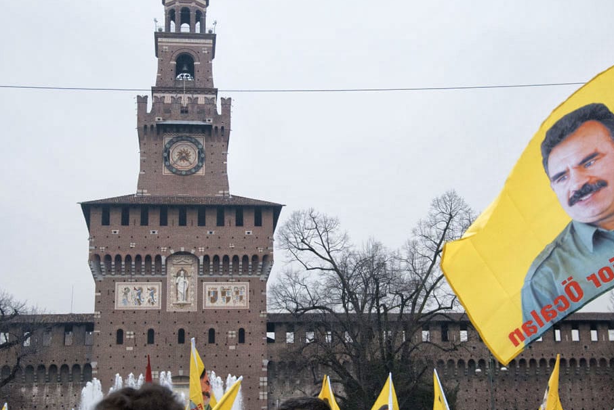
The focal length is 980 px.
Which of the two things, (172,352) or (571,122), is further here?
(172,352)

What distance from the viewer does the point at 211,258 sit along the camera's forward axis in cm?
4644

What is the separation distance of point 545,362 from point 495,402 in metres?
3.82

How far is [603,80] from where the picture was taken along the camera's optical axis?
19.6 feet

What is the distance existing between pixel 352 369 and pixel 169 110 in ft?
51.1

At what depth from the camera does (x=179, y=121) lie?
48.3 metres

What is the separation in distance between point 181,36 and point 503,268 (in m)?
45.6

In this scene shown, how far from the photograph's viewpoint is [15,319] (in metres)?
47.1

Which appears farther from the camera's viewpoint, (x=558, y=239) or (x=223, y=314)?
(x=223, y=314)

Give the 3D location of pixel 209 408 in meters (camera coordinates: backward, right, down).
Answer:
(-13.04, -1.30, 2.71)

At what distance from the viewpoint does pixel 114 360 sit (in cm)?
4427

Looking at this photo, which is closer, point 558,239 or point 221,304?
point 558,239

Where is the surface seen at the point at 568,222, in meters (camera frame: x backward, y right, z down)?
(-5.92, 1.60, 0.11)

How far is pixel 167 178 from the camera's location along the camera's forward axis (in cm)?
4785

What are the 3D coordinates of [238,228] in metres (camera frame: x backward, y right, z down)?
(-47.04, -3.29, 1.12)

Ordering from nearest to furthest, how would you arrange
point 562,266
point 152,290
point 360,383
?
point 562,266, point 360,383, point 152,290

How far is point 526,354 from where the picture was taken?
50.8 m

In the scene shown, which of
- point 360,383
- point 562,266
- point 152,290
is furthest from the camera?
point 152,290

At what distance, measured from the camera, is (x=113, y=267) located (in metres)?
45.9

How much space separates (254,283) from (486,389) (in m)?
13.8

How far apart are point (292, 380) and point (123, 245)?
10928mm

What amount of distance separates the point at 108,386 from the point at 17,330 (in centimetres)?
642

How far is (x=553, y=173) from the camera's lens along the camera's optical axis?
6007mm
